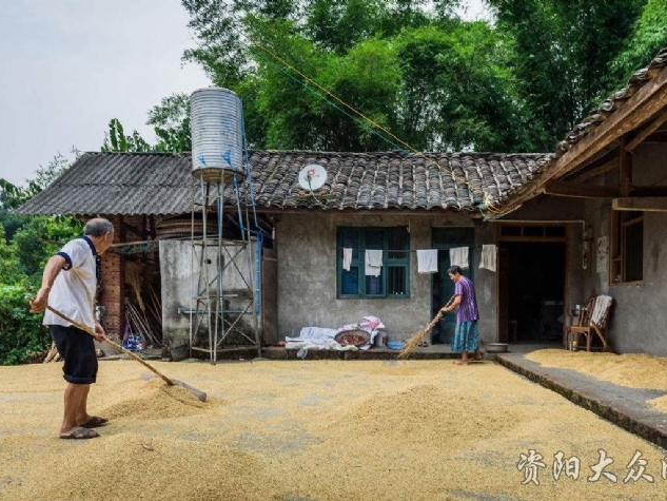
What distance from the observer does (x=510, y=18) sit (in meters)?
17.5

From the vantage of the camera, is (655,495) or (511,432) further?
(511,432)

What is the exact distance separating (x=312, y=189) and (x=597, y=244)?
4976 mm

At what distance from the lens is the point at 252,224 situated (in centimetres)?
1025

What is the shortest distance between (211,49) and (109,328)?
45.0ft

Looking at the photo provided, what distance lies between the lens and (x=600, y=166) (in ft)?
27.2

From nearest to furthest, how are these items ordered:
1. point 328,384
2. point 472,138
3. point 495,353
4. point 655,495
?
1. point 655,495
2. point 328,384
3. point 495,353
4. point 472,138

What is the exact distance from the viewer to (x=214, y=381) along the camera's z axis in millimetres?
6968

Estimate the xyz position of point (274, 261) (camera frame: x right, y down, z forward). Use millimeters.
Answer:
(-1122, 200, 10299)

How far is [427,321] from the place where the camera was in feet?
33.8

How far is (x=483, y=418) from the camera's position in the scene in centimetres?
442

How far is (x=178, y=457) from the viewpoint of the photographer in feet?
10.4

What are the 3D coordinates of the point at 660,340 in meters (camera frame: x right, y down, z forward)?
(4.19, 1.15, 7.12)

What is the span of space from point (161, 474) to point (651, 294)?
269 inches

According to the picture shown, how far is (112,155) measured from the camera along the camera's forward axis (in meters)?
13.1

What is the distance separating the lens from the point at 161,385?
16.6 ft

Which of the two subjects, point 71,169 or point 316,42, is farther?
point 316,42

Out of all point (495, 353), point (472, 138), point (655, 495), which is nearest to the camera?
point (655, 495)

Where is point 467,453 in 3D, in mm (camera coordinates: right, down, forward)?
(907, 1373, 3723)

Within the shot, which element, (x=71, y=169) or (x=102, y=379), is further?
(x=71, y=169)

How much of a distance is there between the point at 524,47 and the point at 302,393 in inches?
602

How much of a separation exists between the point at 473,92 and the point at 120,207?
11060 millimetres

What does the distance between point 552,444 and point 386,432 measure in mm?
1165
